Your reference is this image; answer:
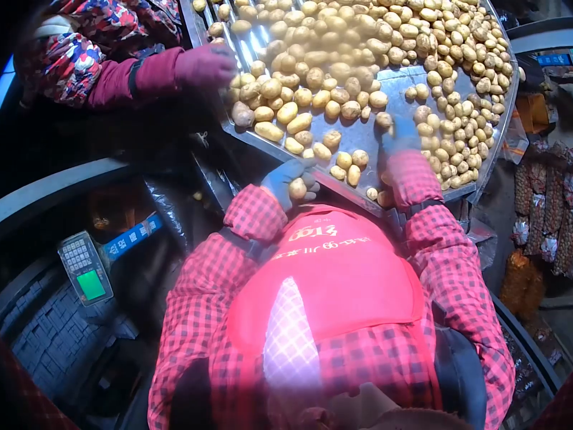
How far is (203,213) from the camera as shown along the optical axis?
89.8 centimetres

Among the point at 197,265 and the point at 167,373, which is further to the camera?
the point at 197,265

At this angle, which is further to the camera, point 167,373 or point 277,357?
point 167,373

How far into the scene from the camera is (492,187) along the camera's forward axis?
1.03 metres

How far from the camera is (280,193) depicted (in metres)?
0.41

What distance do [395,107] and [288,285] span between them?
51.3 centimetres

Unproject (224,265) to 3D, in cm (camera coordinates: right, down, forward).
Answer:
(-10.4, 8.3, 35.2)

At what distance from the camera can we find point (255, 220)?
38.4 cm

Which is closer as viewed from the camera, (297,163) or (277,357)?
(277,357)

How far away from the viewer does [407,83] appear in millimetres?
432

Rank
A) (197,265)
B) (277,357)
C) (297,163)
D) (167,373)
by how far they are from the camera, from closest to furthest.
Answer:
(277,357) < (167,373) < (197,265) < (297,163)

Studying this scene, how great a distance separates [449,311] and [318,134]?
0.46 meters

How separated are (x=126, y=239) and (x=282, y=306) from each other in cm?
84.0

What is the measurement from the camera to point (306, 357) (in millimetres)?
134

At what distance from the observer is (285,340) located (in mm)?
146

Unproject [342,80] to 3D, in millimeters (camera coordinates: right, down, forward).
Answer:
(126, -323, 443)

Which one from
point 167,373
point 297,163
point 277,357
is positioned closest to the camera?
point 277,357

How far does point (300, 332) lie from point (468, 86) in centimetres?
72.8

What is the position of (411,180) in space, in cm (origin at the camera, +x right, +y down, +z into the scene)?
(24.8, -7.1, 38.7)

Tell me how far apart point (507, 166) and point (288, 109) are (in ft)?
5.08

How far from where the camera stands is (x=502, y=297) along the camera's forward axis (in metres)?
1.02

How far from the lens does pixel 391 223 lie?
461 millimetres

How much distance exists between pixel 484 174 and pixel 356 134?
42.6 cm
